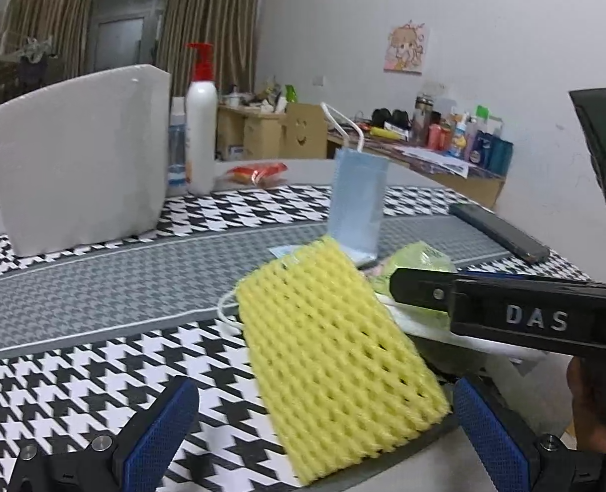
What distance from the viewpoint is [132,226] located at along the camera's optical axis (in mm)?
263

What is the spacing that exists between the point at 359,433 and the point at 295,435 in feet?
0.096

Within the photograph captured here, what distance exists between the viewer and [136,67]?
192 mm

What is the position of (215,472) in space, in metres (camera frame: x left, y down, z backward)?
(0.039, 0.092, -0.099)

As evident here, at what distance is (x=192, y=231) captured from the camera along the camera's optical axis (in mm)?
288

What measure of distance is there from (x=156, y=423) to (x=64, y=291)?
0.188 metres

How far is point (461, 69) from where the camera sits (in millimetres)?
1088

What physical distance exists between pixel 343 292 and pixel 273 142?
1.822 m

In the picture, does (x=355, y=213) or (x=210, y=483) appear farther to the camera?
(x=355, y=213)

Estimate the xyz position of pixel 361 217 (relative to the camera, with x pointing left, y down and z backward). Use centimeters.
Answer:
(-4.7, -2.4, -24.8)

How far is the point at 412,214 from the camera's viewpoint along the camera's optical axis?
0.396 m

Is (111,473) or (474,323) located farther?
(474,323)

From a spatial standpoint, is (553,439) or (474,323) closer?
(553,439)

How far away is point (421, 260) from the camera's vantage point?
165 millimetres

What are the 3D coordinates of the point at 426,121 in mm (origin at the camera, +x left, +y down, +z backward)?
(-509, -545, -1161)

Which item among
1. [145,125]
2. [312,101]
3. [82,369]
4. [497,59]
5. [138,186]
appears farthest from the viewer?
[312,101]

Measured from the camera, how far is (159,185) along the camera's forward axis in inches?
11.93

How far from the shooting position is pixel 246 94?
9.322 ft

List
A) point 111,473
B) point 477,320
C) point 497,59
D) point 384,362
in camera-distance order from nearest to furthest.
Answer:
point 111,473 → point 477,320 → point 384,362 → point 497,59

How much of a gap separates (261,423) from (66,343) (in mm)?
137

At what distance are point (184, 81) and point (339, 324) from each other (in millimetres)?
3816

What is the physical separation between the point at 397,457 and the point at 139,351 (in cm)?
14.9

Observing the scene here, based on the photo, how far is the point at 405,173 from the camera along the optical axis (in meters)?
0.622
